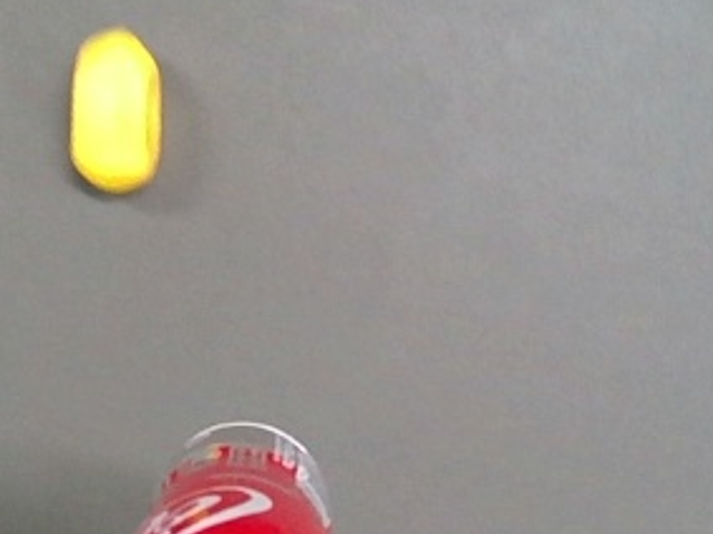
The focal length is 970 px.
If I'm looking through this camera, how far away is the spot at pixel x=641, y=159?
58.8 centimeters
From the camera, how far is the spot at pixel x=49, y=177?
55.2 centimeters
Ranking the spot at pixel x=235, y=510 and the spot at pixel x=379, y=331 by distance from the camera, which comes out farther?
the spot at pixel x=379, y=331
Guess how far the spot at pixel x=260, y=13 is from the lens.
56.0 centimeters
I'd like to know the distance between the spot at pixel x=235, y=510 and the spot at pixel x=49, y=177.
41.8 centimeters
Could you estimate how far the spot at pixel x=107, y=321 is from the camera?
56.0 centimeters
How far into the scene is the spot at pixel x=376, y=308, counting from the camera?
57.6 centimeters
